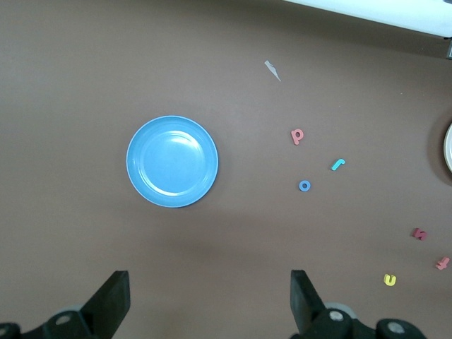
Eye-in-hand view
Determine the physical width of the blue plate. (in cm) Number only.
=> 19.6
